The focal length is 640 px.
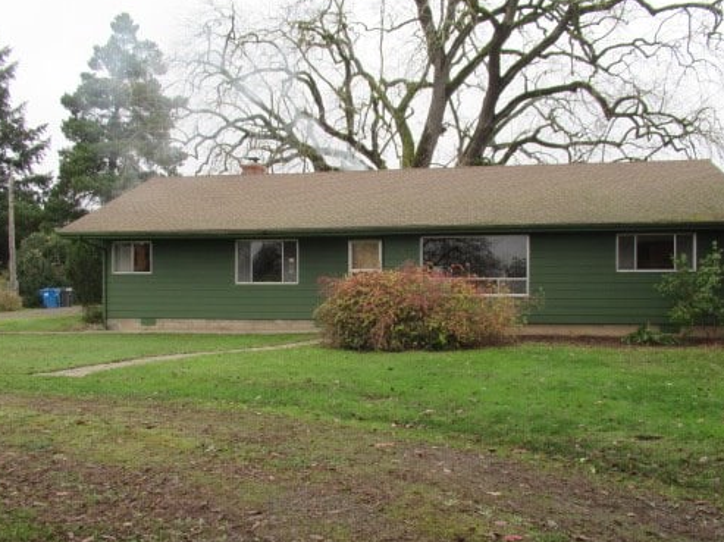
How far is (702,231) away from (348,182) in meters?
9.91

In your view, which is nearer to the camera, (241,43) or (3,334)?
(3,334)

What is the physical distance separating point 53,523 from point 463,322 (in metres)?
8.96

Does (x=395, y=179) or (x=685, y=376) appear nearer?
(x=685, y=376)

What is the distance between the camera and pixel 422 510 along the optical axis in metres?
4.21

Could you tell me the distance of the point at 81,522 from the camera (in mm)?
4085

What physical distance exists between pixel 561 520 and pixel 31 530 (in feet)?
10.9

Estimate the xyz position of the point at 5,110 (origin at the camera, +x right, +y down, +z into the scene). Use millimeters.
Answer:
(-23888, -10716, 43897)

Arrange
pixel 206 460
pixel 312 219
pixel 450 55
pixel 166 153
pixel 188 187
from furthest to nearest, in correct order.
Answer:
1. pixel 166 153
2. pixel 450 55
3. pixel 188 187
4. pixel 312 219
5. pixel 206 460

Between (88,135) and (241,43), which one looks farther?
(88,135)

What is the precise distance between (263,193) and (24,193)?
103ft

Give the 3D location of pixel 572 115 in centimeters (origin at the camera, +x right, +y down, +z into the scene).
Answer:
(946, -700, 2872)

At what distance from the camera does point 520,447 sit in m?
5.81

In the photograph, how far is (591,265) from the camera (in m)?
15.3

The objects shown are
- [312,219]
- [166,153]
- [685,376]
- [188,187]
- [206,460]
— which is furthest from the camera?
[166,153]

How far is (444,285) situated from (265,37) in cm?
2068

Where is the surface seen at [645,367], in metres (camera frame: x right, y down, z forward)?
(4.24, 1.45, 9.43)

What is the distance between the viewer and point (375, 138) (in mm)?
30842

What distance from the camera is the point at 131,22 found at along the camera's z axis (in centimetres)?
4896

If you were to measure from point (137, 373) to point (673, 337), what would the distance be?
10914 millimetres

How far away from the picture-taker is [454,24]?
26510 mm

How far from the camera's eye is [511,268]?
15872 millimetres

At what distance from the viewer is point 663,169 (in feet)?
58.7
